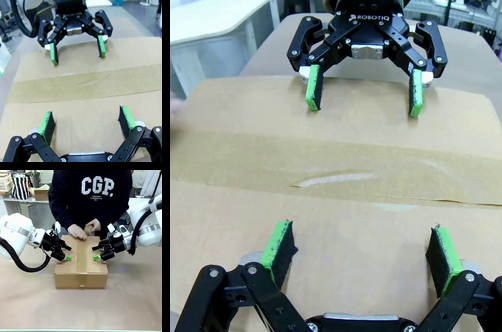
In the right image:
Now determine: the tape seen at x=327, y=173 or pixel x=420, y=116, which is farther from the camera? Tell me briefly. Pixel x=420, y=116, it's more distant.
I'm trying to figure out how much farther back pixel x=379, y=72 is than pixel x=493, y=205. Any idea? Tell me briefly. Pixel x=379, y=72 sits 11.5in further back.
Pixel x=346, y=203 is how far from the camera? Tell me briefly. It's about 6.2in away.
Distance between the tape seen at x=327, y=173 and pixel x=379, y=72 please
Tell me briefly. 13.2in
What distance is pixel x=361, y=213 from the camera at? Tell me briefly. Somewhere near 6.0in.
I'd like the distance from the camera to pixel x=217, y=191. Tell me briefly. Maybe 6.5in.
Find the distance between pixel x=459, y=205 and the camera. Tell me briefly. I'd say 6.0in.
